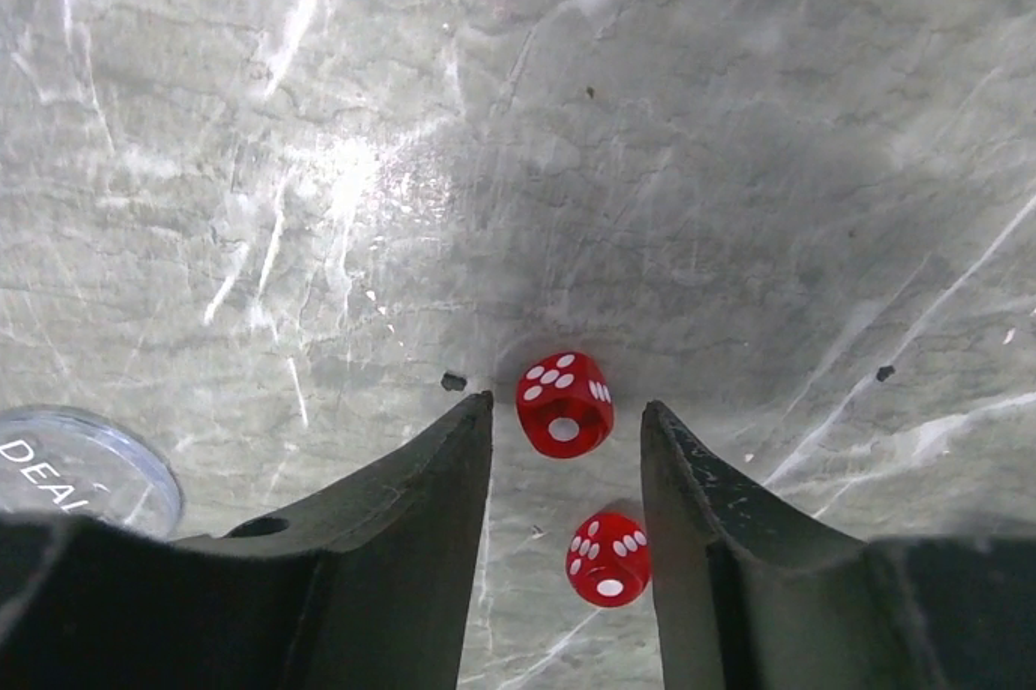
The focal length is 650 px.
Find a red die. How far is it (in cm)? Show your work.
Pixel: (560, 396)
Opposite edges: (546, 359), (582, 453)
Apparent span = √((582 - 546)² + (453 - 359)²) = 101 px
Physical span ≈ 2.3 cm
Distance = focal length · physical span / apparent span = 650 · 2.3 / 101 = 14.8 cm
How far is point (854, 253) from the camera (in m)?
0.14
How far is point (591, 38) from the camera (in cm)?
11.6
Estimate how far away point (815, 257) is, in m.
0.14
